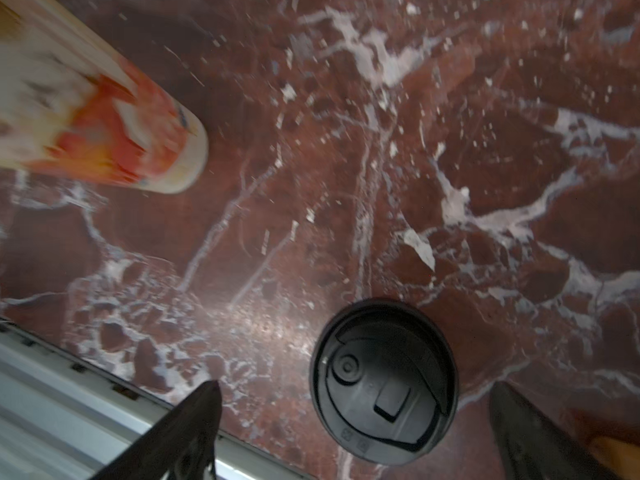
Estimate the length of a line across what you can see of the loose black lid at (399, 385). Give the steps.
Physical span ≈ 8.7 cm
Edge pixels: (310, 363), (457, 400)
Span in the image = √((457 − 310)² + (400 − 363)²) = 152 px
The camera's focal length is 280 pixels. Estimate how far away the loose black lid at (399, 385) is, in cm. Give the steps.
Depth = focal length × physical span ÷ span in the image = 280 × 8.7 ÷ 152 = 16.0 cm
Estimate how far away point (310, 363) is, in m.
0.173
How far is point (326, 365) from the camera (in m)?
0.161
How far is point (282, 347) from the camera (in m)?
0.184
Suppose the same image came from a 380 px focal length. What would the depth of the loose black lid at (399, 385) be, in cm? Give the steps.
Depth = focal length × physical span ÷ span in the image = 380 × 8.7 ÷ 152 = 21.7 cm
